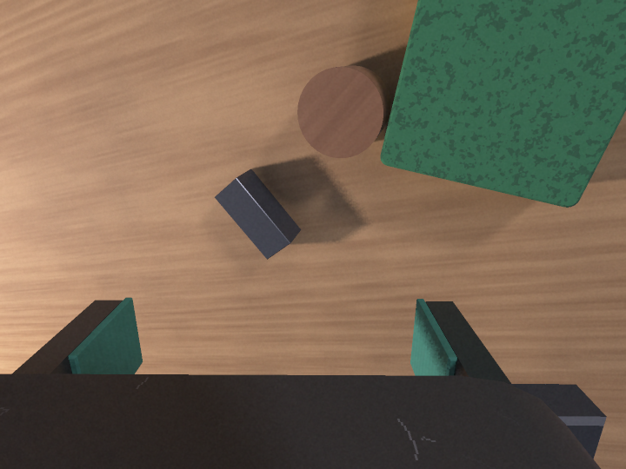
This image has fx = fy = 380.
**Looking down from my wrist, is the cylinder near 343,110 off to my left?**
no

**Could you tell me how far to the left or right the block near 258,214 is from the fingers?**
15 mm left

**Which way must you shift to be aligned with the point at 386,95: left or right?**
right

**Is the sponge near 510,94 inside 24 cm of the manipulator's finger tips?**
yes

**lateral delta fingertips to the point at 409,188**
55 mm right

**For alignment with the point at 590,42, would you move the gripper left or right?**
right

